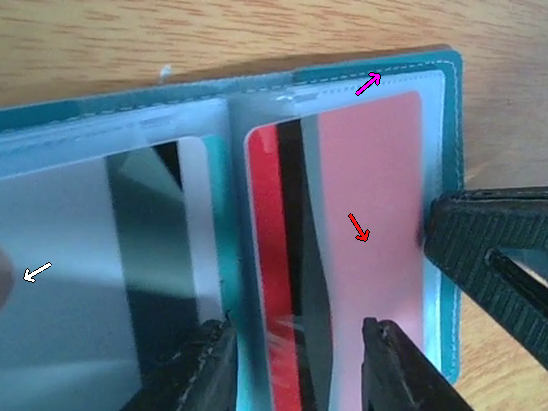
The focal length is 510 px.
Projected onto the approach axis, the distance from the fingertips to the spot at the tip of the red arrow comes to 3 centimeters.
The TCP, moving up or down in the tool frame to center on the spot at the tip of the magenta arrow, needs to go 4 centimeters up.
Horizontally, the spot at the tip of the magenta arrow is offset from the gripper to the right.
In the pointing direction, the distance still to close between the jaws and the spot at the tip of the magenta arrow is 4 centimeters.
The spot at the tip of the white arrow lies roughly 5 centimeters from the fingertips.
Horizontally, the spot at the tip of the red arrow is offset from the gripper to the right.
